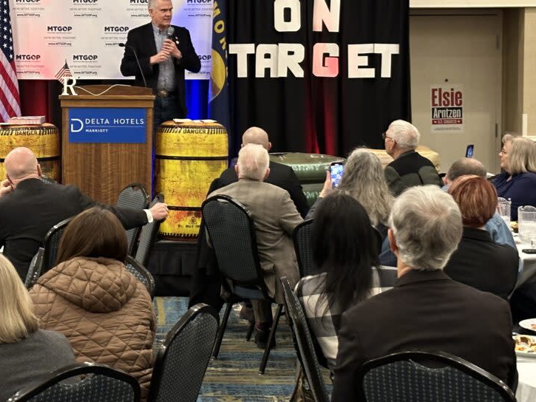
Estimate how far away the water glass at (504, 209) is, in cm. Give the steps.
Edge pixels: (507, 199), (507, 224)
Real size ~ 14.4 cm
Size in pixels = 224 - 199 = 25 px
Focal length ~ 920 px
Distance = focal length * real size / size in pixels = 920 * 14.4 / 25 = 529.9 cm
